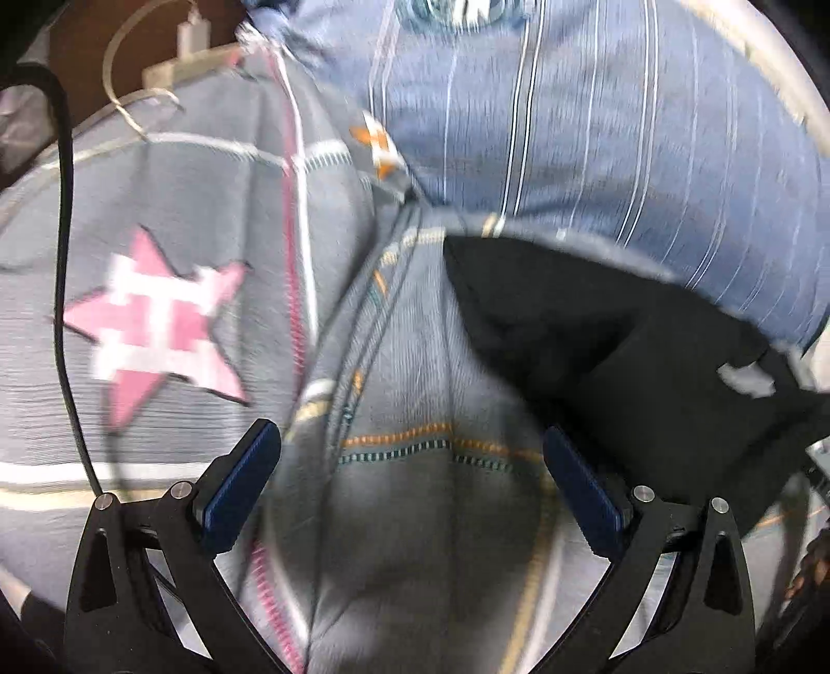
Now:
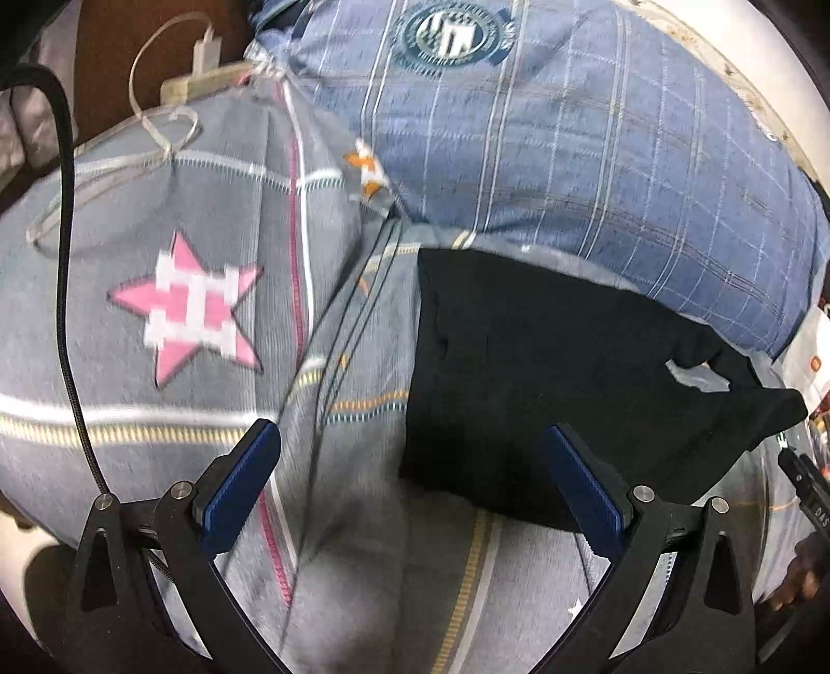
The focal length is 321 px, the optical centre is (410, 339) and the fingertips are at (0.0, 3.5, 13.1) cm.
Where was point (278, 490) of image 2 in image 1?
[280, 554]
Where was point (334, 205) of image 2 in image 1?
[340, 184]
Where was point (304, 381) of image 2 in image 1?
[306, 412]
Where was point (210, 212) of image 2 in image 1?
[185, 202]
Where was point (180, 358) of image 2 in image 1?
[141, 394]
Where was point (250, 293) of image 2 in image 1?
[234, 300]
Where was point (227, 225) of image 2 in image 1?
[206, 216]
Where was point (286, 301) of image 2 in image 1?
[281, 307]
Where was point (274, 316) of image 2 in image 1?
[265, 328]
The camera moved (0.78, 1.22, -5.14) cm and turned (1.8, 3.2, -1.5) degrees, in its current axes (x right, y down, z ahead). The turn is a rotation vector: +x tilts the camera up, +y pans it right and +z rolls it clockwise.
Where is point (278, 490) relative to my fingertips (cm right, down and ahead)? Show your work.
Same point in image 1: (280, 554)
Lens distortion: too large to triangulate
Depth ≈ 15.1 cm
Right of the camera ≈ -7.3 cm
Down from the camera ≈ 8.3 cm
Offset = (right, down, depth) - fingertips = (-7.3, 8.3, 15.1) - (0.0, 3.5, 13.1) = (-7.3, 4.8, 2.0) cm
Between the fingers? no
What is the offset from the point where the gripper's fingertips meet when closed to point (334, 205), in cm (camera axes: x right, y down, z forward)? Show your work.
Same point in image 1: (340, 184)
Lens distortion: too large to triangulate
Depth ≈ 25.2 cm
Right of the camera ≈ -6.5 cm
Down from the camera ≈ -11.5 cm
Offset = (right, down, depth) - fingertips = (-6.5, -11.5, 25.2) - (0.0, 3.5, 13.1) = (-6.5, -15.0, 12.1) cm
Between the fingers? no
